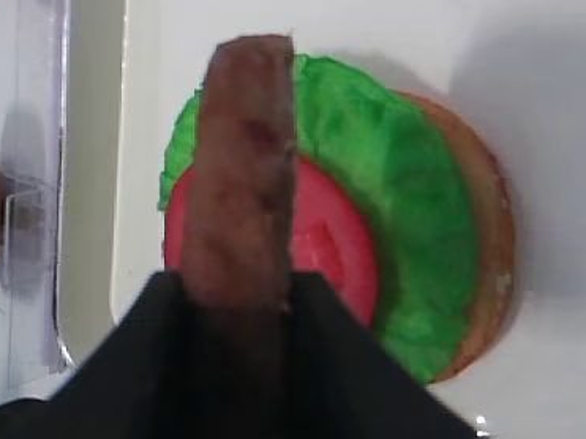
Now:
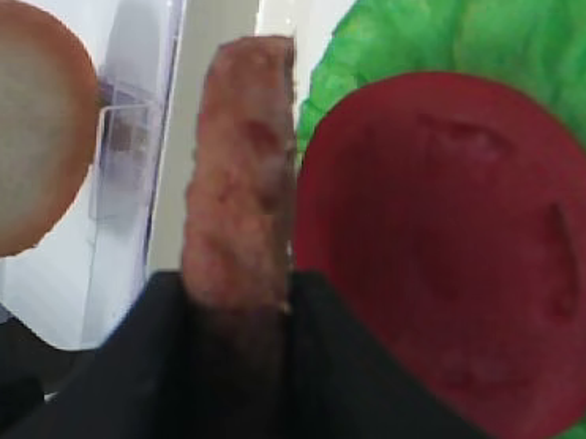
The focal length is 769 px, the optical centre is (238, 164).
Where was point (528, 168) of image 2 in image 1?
[303, 198]
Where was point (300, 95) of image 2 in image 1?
[159, 168]
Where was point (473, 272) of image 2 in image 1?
hidden
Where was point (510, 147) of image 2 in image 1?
hidden
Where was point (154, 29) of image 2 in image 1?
[39, 130]
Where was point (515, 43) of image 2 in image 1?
hidden
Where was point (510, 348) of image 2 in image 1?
hidden
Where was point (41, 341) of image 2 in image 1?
out of view
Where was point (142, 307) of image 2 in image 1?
on the gripper
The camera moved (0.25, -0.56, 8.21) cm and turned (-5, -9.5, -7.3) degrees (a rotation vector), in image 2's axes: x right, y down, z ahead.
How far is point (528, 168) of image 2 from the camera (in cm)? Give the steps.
Match in image 1: (303, 198)
Lens distortion: small
With the camera's turn undone = (303, 198) rotated by (5, 9.5, 7.3) degrees = (433, 147)
Disparity in x = 433 − 528 = -95 px
Pixels from centre = 433 − 238 = 195 px
Depth = (focal length × move right − pixels from centre × move ahead) / disparity = (769 × 0.25 − 195 × 8.21) / (-95) = (192.25 − 1600.95) / (-95) = -1408.7 / (-95) = 14.8 cm
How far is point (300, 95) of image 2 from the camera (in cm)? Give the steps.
Match in image 1: (159, 168)
Lens distortion: small
With the camera's turn undone = (159, 168) rotated by (5, 9.5, 7.3) degrees = (291, 99)
Disparity in x = 291 − 300 = -9 px, too small to triangulate
Depth ≈ 23.0 cm
